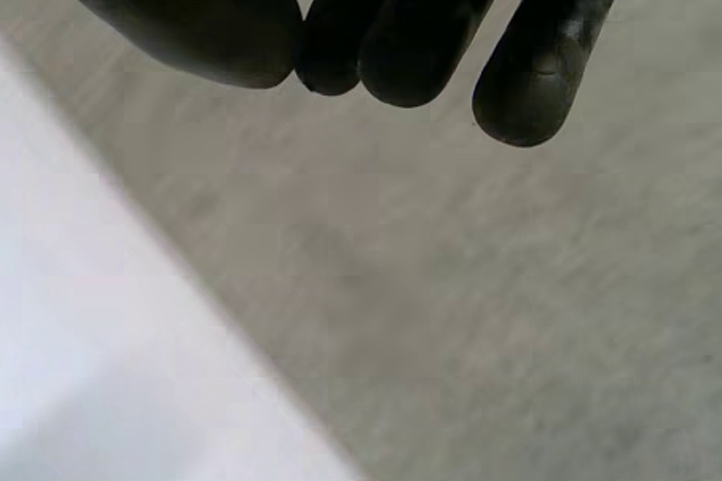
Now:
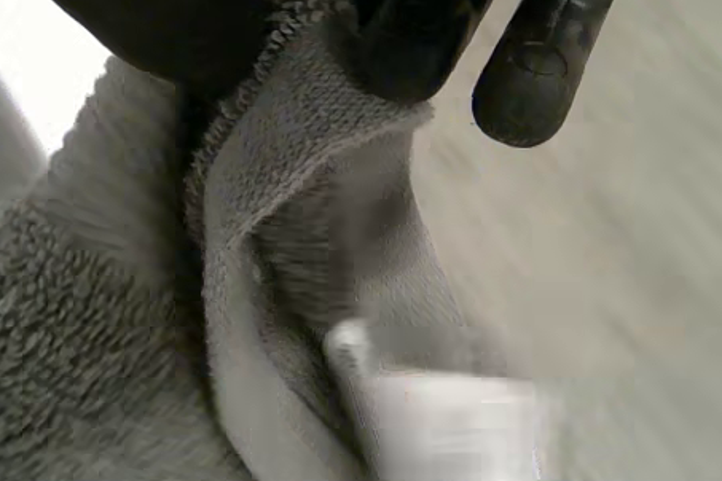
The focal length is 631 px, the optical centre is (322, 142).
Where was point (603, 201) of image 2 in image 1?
[317, 231]
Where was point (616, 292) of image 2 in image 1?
[335, 298]
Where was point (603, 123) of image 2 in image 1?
[309, 173]
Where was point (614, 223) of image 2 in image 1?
[327, 247]
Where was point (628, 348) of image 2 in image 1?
[349, 338]
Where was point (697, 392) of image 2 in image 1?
[396, 362]
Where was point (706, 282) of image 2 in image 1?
[392, 282]
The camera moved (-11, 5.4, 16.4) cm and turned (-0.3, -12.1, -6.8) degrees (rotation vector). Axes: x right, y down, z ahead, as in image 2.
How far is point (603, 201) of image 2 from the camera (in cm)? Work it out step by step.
Same point in image 1: (317, 231)
Lens distortion: small
With the camera's turn undone = (317, 231) rotated by (0.3, 12.1, 6.8) degrees = (441, 236)
Disparity in x = 441 − 603 = -162 px
Pixels from centre = 441 − 322 = 119 px
Depth = (focal length × move right − pixels from centre × move ahead) / disparity = (631 × (-11) − 119 × 16.4) / (-162) = (-6941 − 1951.6) / (-162) = -8892.6 / (-162) = 54.9 cm
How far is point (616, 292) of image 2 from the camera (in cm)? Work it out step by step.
Same point in image 1: (335, 298)
Lens distortion: small
With the camera's turn undone = (335, 298) rotated by (0.3, 12.1, 6.8) degrees = (451, 307)
Disparity in x = 451 − 616 = -165 px
Pixels from centre = 451 − 322 = 129 px
Depth = (focal length × move right − pixels from centre × move ahead) / disparity = (631 × (-11) − 129 × 16.4) / (-165) = (-6941 − 2115.6) / (-165) = -9056.6 / (-165) = 54.9 cm
